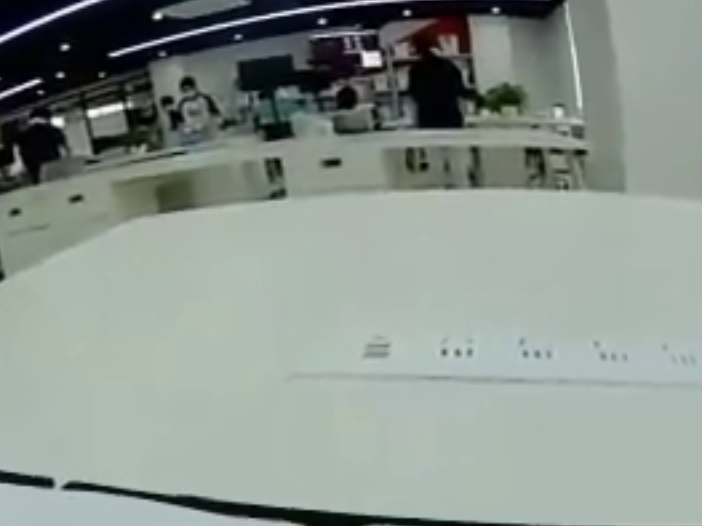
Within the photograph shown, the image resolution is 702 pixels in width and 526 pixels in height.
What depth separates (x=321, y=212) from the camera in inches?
28.83

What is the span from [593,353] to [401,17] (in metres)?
6.71

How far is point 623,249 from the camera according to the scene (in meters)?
0.48

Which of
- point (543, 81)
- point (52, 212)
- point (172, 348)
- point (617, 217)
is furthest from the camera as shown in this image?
point (543, 81)

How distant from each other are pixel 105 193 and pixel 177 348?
220.7cm

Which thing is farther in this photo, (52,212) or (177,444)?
(52,212)

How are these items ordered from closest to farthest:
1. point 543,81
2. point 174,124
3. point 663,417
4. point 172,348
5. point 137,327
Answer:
point 663,417
point 172,348
point 137,327
point 174,124
point 543,81

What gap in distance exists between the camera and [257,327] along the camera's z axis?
1.111 ft

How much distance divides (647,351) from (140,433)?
0.26m

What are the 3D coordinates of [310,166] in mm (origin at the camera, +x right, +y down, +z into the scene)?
(-140, -372, 2172)

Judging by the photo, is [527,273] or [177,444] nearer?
[177,444]

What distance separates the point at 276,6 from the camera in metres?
5.89

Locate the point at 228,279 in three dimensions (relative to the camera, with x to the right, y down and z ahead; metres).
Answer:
(-0.101, 0.013, 0.459)

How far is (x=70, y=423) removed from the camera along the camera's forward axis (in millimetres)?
235

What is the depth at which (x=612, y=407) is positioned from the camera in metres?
0.22

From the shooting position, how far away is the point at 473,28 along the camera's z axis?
241.91 inches

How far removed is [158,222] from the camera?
827 mm

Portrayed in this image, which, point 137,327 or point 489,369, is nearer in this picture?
point 489,369

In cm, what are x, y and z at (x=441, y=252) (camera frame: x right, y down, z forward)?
(7.8, -1.1, 48.3)

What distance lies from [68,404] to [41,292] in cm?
30.4

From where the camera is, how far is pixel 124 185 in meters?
2.40

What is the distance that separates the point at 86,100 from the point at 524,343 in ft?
19.89

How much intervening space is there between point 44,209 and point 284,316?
7.738 ft
